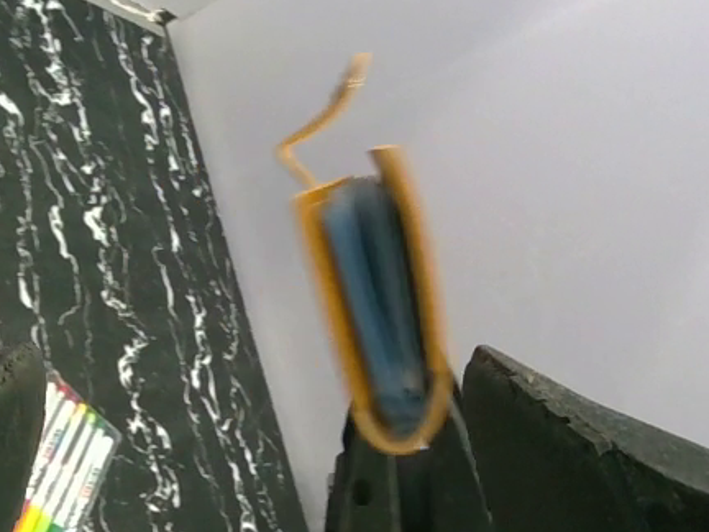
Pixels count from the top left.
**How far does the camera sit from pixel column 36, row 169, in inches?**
24.9 inches

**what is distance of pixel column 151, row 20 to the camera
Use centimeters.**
92.3 centimeters

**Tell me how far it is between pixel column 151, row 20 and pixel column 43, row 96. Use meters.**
0.298 meters

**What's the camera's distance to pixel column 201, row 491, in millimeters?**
693 millimeters

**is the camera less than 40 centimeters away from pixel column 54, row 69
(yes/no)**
no

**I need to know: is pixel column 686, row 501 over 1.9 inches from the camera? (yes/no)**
yes

